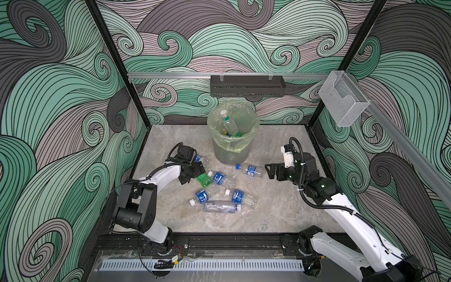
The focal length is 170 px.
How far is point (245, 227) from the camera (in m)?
0.803
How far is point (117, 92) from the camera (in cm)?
92.0
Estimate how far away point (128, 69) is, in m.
0.955
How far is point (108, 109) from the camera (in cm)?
85.5
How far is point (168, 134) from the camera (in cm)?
118.7
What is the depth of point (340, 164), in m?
0.979
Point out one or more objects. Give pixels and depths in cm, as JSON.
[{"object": "black base rail", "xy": [191, 245], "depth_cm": 76.1}, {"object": "white slotted cable duct", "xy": [201, 264], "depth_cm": 71.1}, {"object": "grey mesh waste bin", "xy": [225, 155], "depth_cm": 96.5}]
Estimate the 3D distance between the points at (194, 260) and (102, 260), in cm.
38.8
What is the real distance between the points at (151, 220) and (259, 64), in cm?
88.1
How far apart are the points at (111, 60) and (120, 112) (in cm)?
26.2
